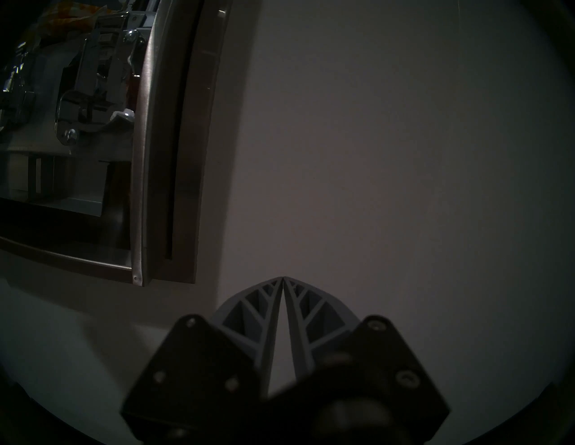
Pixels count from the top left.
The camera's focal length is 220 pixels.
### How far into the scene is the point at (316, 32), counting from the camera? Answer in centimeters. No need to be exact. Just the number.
19

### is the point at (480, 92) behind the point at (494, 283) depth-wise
no

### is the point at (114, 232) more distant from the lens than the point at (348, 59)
no

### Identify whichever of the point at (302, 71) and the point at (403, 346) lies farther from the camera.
point at (302, 71)

